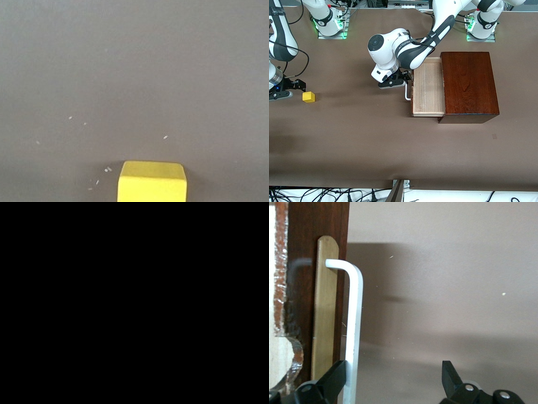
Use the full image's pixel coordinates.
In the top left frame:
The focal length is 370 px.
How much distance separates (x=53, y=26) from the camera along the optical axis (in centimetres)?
29.8

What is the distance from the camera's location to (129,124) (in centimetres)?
30.2

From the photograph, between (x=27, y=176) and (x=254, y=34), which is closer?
(x=254, y=34)

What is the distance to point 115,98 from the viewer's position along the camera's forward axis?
0.985ft

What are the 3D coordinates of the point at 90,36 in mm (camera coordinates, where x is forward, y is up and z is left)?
(297, 51, 35)

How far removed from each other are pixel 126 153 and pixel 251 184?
0.359ft

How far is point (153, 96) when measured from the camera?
0.979 feet

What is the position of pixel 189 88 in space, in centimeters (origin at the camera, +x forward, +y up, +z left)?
(29.6, 1.0, -4.5)

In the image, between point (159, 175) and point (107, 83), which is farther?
point (107, 83)

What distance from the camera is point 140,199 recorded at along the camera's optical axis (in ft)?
0.842

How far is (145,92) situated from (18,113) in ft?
0.347

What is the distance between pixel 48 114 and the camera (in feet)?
1.000

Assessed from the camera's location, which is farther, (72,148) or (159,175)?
(72,148)

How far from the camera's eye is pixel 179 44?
0.293 m

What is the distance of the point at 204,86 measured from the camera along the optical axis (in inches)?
11.62

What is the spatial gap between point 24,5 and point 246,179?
230 mm

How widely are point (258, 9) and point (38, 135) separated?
205 mm

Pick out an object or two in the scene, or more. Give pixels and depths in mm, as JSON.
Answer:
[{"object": "block", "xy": [152, 200], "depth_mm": 256}]
